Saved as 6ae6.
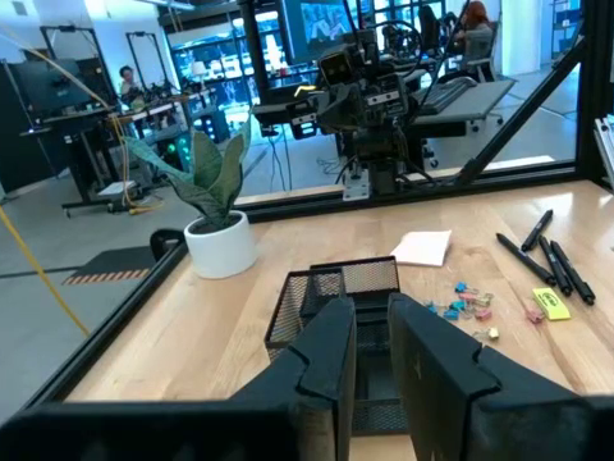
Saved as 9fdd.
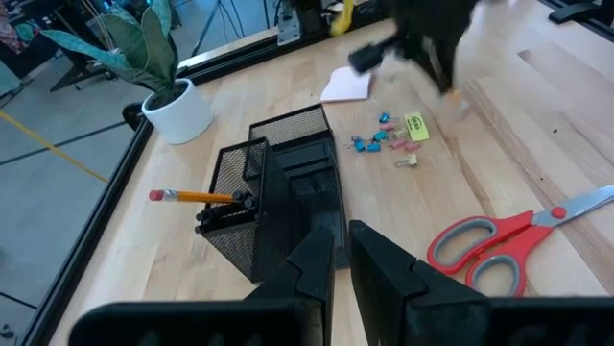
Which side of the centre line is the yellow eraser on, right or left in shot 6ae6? right
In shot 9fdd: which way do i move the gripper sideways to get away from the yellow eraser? left
